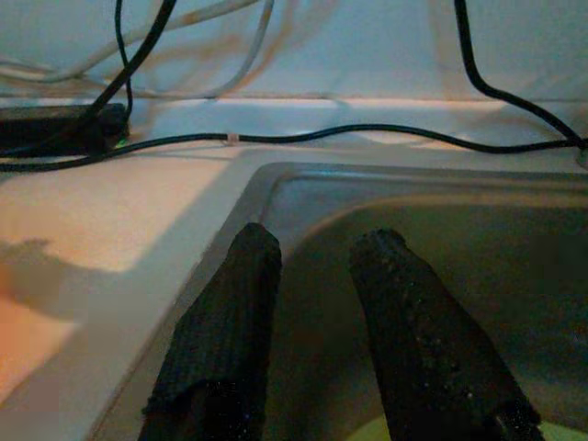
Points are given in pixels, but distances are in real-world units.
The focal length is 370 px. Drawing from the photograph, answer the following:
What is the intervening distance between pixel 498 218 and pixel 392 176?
7.2 cm

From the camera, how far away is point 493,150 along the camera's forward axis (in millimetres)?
290

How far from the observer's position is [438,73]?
28.6 centimetres

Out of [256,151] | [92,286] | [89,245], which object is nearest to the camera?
[92,286]

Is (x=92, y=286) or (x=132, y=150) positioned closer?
(x=92, y=286)

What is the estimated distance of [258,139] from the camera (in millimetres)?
319

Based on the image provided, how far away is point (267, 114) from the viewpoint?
0.320 metres

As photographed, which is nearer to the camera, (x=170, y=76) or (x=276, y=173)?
(x=276, y=173)

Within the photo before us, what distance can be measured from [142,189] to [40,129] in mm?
122

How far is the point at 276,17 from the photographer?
0.921 ft

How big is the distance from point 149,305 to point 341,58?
0.776 feet

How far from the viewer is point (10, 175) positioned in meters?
0.274

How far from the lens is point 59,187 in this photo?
0.838 feet

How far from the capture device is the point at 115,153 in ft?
0.991

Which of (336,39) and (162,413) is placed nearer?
(162,413)

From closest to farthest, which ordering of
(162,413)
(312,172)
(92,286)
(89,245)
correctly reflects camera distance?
1. (162,413)
2. (92,286)
3. (89,245)
4. (312,172)

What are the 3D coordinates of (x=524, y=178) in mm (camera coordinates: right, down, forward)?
(158, -25, 253)

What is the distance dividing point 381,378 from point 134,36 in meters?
0.312

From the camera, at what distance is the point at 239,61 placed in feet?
0.992

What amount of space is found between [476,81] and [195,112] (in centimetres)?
22.2

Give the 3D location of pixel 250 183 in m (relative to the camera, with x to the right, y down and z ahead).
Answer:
(-0.030, -0.022, 0.254)

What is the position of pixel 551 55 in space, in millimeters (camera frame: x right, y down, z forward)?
(187, -116, 268)

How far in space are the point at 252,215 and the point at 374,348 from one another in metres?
0.146
